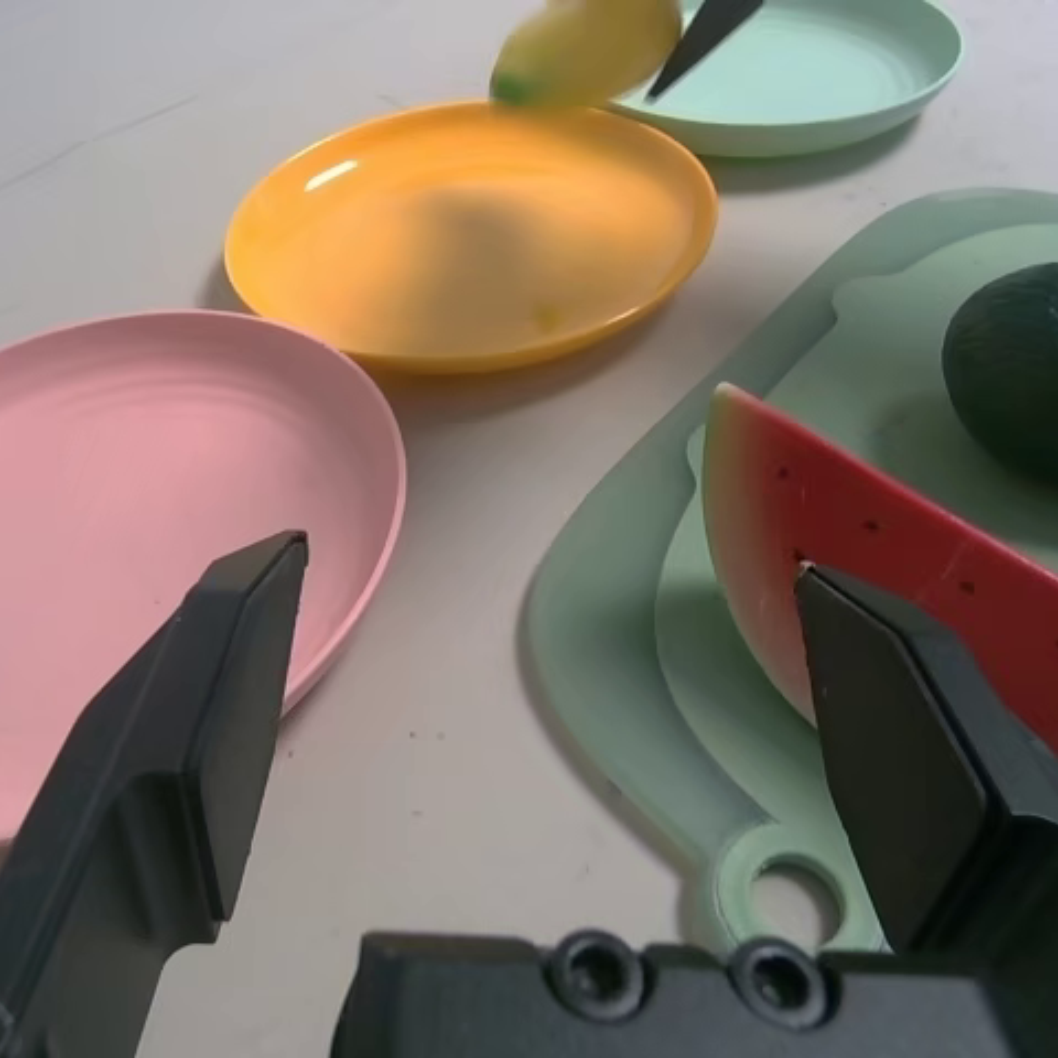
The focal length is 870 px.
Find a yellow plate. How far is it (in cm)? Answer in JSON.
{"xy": [459, 236], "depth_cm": 36.9}
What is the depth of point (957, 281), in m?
0.324
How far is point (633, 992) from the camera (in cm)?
5.7
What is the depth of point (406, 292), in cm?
34.6
